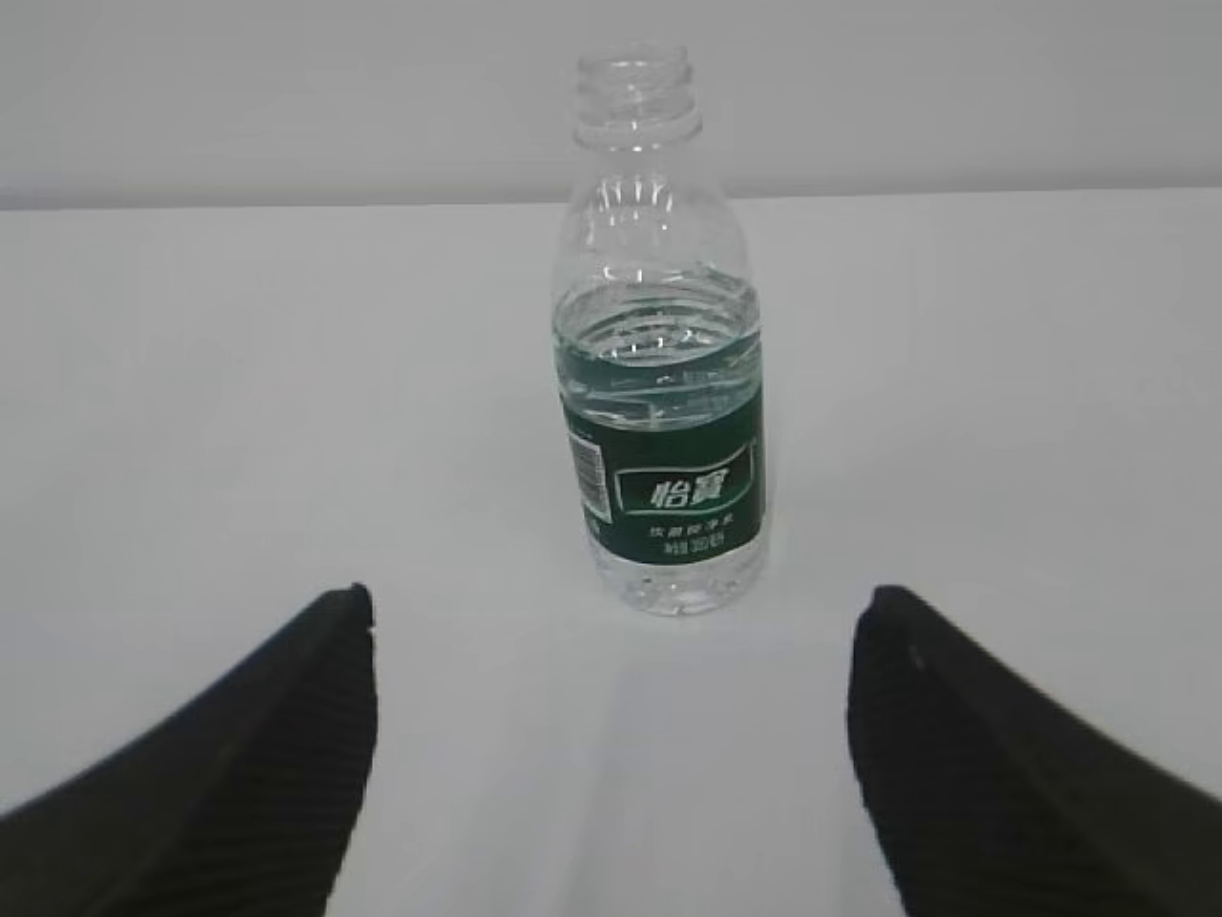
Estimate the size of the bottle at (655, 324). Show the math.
Physical size ≈ 17.6 cm
Edge pixels: (643, 44), (668, 615)
Apparent size = √((668 - 643)² + (615 - 44)²) = 572 px
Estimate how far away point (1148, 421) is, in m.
0.366
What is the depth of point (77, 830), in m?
0.070
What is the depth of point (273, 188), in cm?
64.3
